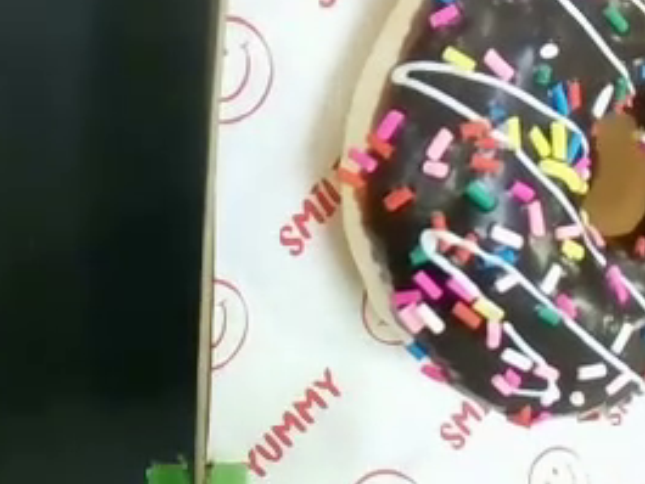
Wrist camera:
Tell me the distance from the viewpoint to the point at (118, 152). Roughly is fine.
Answer: 17cm.
Tell me the distance from the viewpoint to the point at (483, 232). Roughly is fine.
Answer: 14cm.
Tell me the distance from the viewpoint to the point at (412, 217). Roughly is fine.
Answer: 14cm.
Tell me the distance from the viewpoint to the point at (344, 387). Roughly is fine.
Answer: 16cm.
Tell me the distance from the viewpoint to the point at (281, 81). Roughly is fine.
Answer: 15cm.
Tell me the distance from the viewpoint to the point at (322, 475). Roughly is fine.
Answer: 16cm.
What's the distance to the point at (483, 480) from the camera position? Roughly is fine.
Answer: 18cm.
